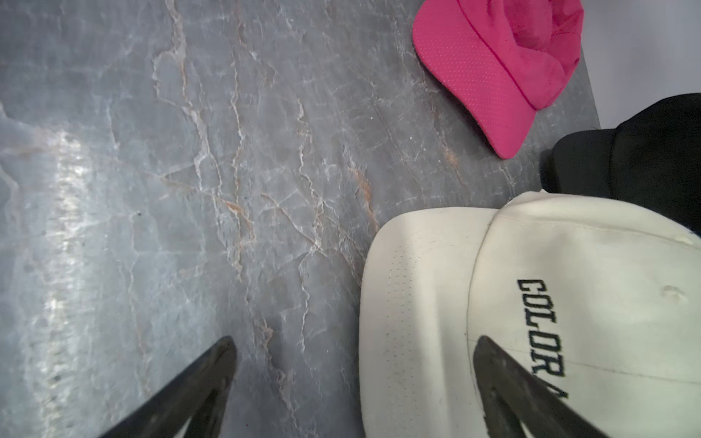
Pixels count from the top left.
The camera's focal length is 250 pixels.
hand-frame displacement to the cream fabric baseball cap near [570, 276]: right: 12 cm / up: 0 cm / forward: 4 cm
